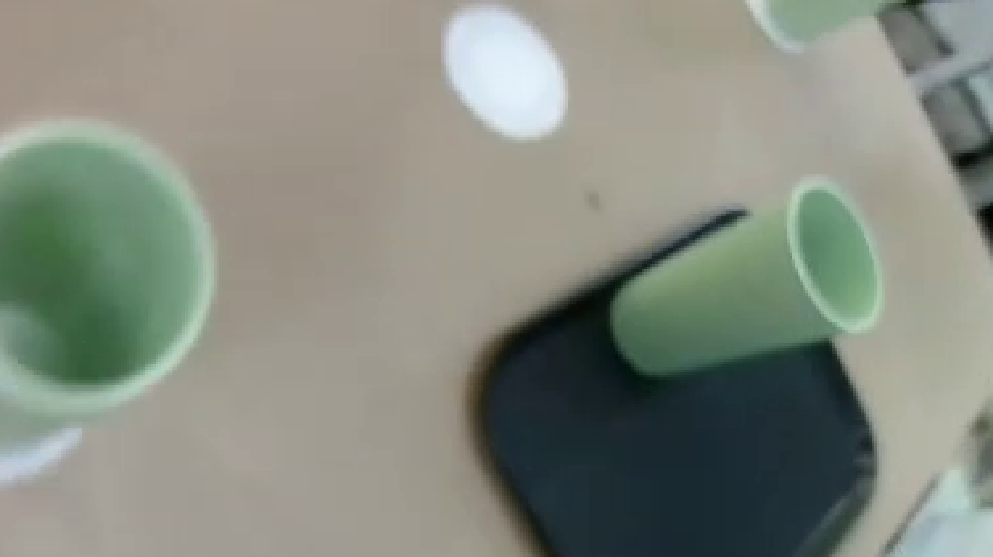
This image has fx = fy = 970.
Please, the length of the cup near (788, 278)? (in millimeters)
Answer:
About 170mm, I think.
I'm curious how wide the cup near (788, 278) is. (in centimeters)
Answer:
About 7.3cm across.
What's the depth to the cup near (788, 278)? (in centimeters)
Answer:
That's 50.3cm.
